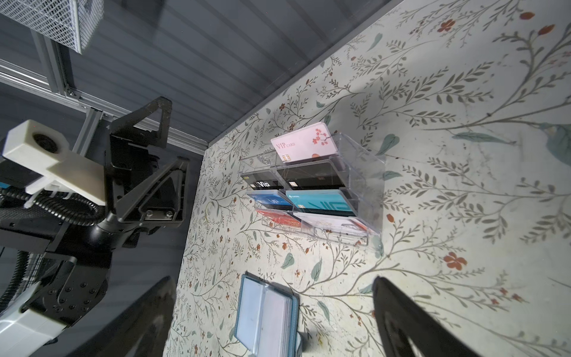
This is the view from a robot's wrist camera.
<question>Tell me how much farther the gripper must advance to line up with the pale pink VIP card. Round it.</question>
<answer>15 centimeters.</answer>
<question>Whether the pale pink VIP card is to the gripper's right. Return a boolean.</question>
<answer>True</answer>
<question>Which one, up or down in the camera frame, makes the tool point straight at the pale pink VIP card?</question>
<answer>Up.</answer>
